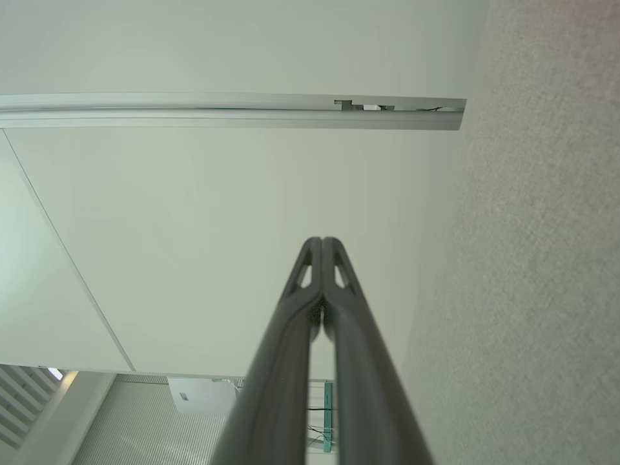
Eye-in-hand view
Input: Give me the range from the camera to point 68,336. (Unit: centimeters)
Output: 113.0 centimetres.
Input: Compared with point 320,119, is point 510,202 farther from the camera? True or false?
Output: False.
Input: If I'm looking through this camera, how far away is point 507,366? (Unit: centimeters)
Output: 22.9 centimetres.
